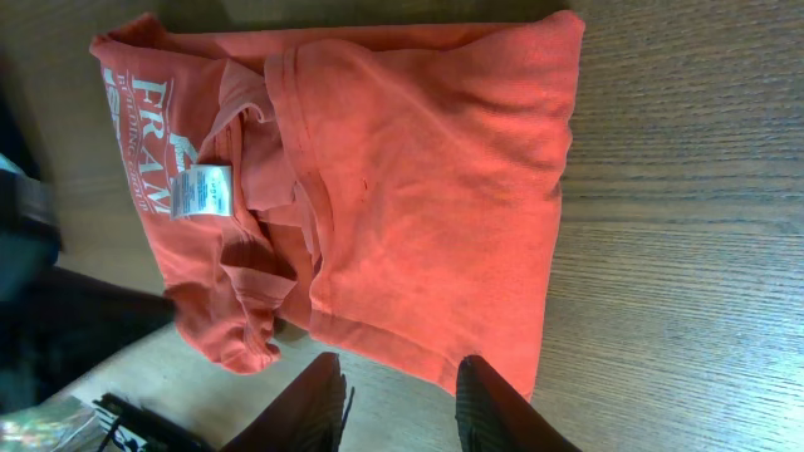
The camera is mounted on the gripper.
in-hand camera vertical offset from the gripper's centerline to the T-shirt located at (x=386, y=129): 3 centimetres up.
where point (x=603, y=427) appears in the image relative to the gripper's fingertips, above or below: Below.
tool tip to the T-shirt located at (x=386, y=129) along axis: 12 centimetres.
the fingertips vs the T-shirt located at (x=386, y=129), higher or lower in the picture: Lower.
